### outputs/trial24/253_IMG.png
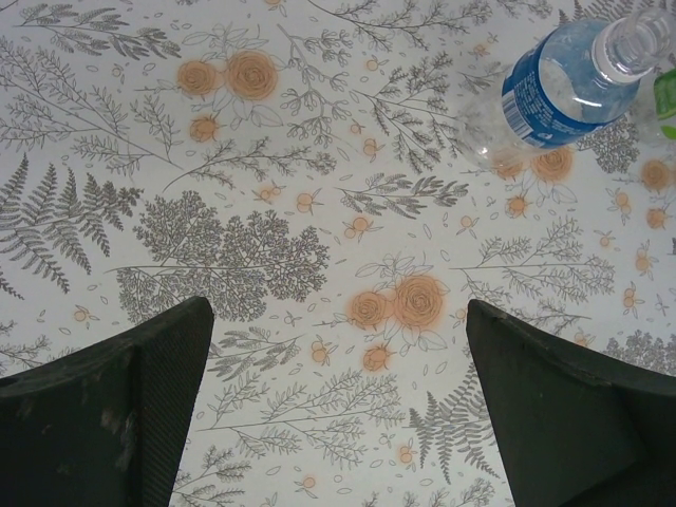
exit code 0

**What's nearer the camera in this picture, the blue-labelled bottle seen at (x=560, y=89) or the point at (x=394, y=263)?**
blue-labelled bottle seen at (x=560, y=89)

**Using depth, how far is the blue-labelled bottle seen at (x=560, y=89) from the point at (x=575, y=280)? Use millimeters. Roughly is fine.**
193

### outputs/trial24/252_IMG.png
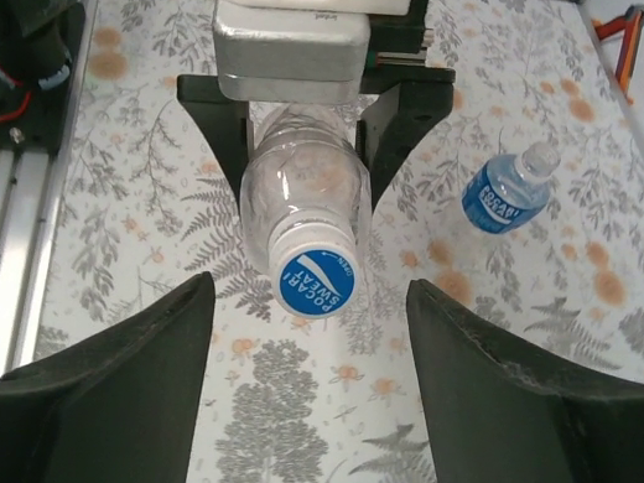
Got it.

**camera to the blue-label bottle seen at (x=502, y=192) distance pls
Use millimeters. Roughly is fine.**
413

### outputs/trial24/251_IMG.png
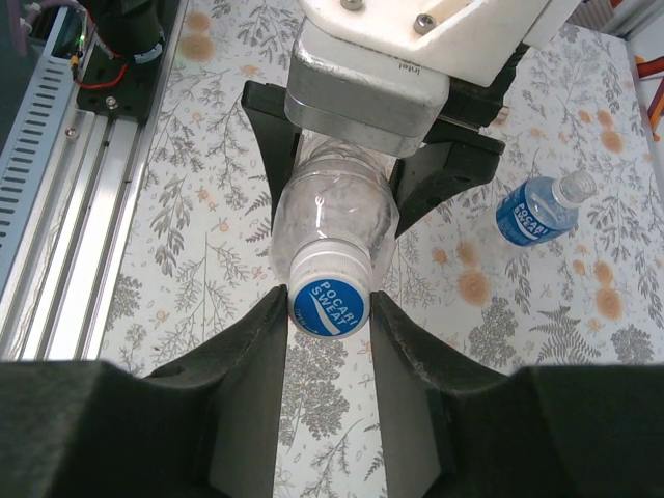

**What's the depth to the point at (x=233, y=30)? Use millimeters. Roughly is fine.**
511

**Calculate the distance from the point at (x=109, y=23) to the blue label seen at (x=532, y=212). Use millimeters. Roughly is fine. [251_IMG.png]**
456

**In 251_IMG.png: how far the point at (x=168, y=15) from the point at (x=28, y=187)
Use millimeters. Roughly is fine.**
262

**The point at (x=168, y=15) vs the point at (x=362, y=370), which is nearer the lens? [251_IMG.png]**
point at (x=362, y=370)

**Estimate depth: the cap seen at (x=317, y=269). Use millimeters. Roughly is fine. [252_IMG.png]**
157

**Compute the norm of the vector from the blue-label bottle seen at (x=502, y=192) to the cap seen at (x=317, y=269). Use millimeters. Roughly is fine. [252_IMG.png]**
303

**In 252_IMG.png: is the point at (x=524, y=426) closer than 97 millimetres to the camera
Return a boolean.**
True

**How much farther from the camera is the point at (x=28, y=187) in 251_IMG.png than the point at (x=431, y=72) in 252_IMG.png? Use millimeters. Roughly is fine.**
207

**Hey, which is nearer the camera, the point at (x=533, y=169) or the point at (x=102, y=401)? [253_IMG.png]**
point at (x=102, y=401)

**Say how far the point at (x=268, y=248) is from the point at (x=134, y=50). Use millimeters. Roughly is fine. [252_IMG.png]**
452

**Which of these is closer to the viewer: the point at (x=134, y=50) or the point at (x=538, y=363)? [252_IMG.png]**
point at (x=538, y=363)

